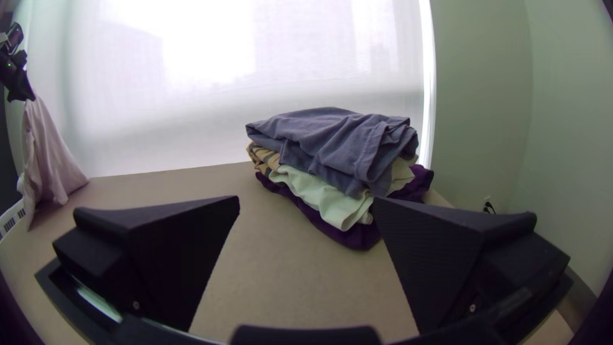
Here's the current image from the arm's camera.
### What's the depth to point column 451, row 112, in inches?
27.1 in, roughly.

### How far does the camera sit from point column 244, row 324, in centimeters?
Point column 244, row 324 sits about 15.1 cm away.

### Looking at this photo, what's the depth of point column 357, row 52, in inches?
Around 23.5 in.

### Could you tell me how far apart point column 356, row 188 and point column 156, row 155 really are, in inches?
Best guess: 24.4 in.

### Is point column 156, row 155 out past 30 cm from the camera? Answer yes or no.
yes

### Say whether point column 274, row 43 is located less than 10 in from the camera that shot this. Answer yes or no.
no

